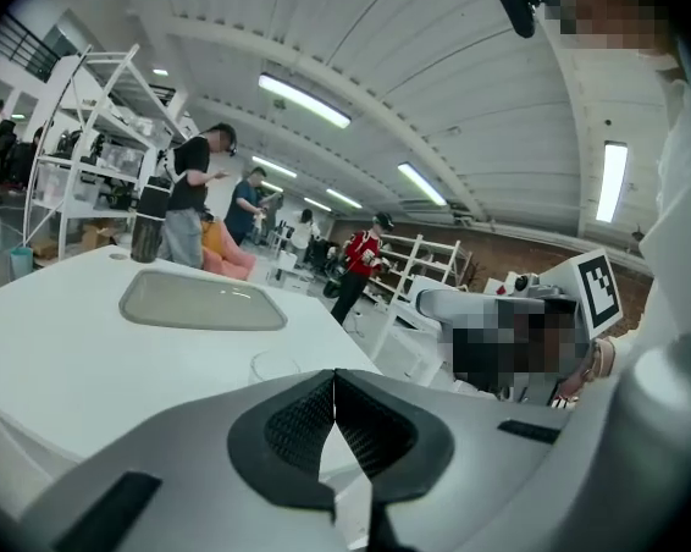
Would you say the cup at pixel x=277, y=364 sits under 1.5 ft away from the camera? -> yes
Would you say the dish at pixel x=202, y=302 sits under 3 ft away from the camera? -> yes
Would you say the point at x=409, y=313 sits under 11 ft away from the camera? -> yes
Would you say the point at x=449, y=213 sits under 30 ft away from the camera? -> yes
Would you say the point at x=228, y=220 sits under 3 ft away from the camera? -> no
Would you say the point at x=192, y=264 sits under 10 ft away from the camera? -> yes
